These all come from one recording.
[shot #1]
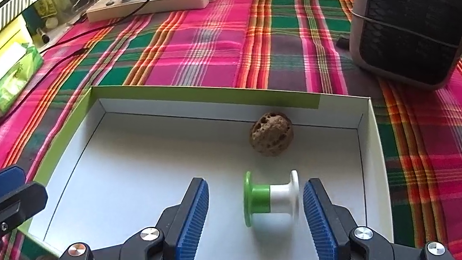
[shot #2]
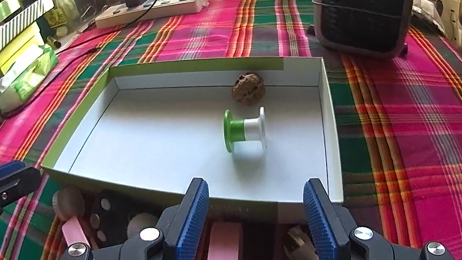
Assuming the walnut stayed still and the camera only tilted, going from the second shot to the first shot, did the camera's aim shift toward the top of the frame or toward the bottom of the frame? toward the top of the frame
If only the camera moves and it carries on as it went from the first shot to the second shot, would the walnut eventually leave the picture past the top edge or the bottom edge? the top edge
